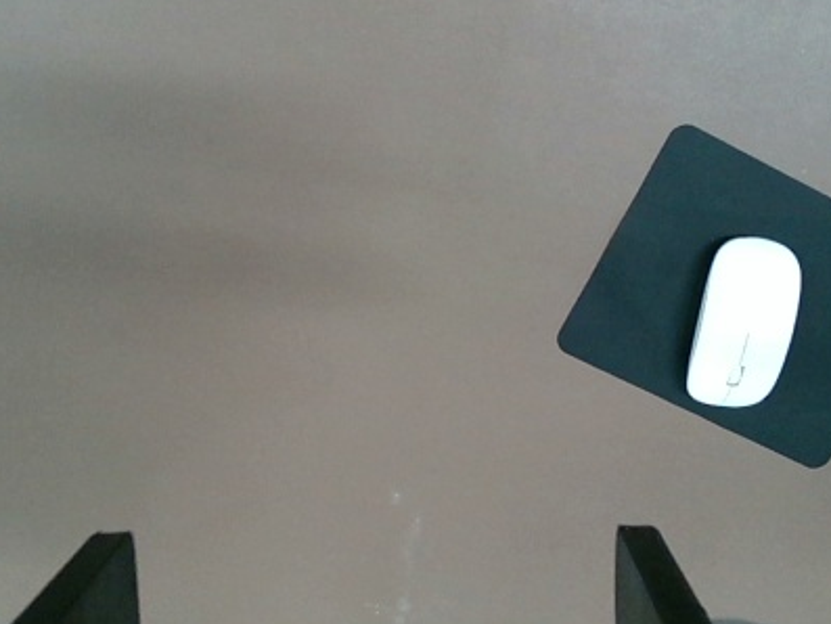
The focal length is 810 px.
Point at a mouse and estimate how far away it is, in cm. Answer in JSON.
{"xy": [752, 292], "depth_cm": 49.3}
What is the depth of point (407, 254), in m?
0.510
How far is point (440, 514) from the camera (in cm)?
55.5
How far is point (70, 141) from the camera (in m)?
0.494
